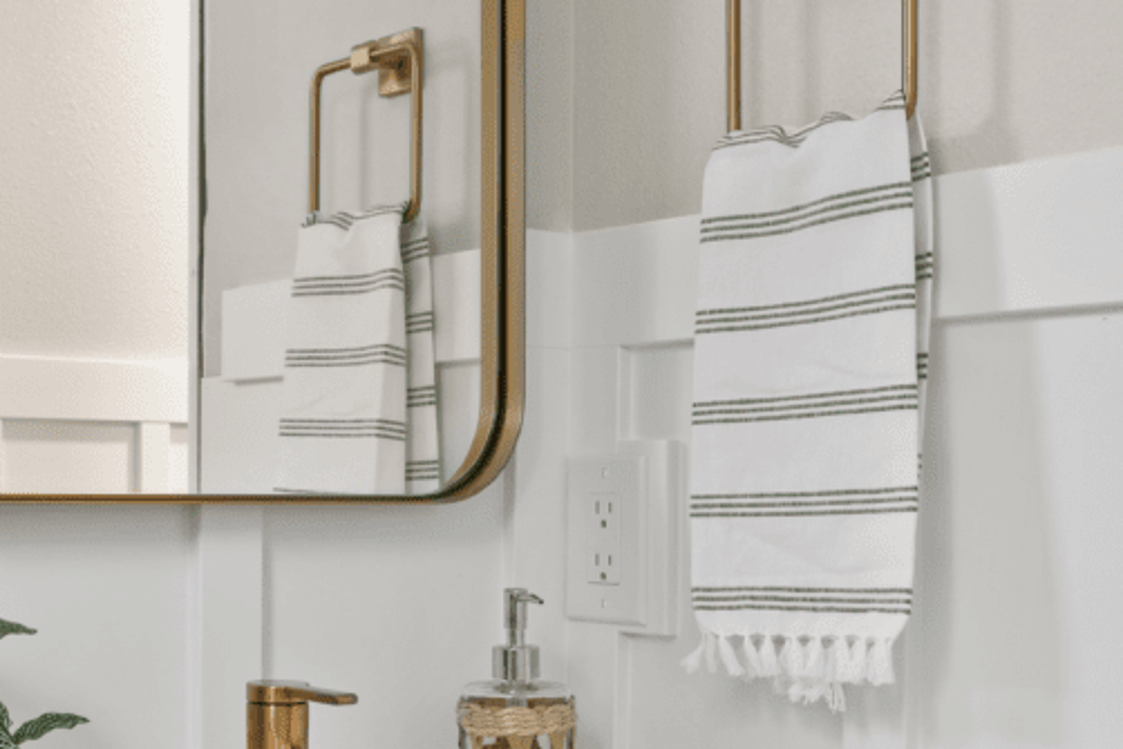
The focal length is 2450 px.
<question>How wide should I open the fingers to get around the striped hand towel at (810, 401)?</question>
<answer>Just about 0.4 feet.</answer>
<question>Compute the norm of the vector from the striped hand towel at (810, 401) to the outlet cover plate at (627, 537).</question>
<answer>Just about 0.7 feet.</answer>
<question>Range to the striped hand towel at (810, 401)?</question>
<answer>Estimated at 4.3 feet.</answer>
